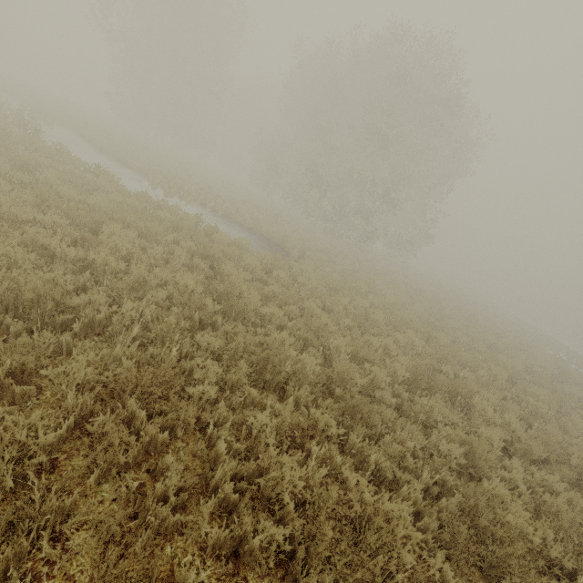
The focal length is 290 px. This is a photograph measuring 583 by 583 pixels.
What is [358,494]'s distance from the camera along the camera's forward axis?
10.8 ft

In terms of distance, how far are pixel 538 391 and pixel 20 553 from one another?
12951mm

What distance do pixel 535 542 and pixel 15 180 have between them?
1199 centimetres

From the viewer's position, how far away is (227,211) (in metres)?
17.8

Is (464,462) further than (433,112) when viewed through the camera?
No

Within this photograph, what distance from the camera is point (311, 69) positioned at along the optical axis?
28172 mm

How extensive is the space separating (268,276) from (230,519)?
7.45 meters

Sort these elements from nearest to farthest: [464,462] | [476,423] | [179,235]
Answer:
[464,462] < [476,423] < [179,235]

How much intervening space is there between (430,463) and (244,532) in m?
3.17

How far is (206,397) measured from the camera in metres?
3.75

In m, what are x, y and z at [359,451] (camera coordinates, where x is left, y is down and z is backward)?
(-0.98, 2.32, -4.23)

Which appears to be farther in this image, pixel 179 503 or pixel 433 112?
pixel 433 112

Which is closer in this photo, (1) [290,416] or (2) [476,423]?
(1) [290,416]

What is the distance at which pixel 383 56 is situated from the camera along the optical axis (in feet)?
74.1

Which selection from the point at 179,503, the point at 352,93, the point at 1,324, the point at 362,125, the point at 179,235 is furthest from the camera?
the point at 352,93

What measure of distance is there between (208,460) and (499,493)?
414 centimetres

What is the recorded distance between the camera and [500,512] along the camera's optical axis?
399 cm

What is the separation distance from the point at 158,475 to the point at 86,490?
0.59 meters

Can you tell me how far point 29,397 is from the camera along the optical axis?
302cm

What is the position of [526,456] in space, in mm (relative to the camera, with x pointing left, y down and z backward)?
(-4935, 3465, -6109)

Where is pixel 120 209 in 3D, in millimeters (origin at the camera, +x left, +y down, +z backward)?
(4653, -2221, -7941)
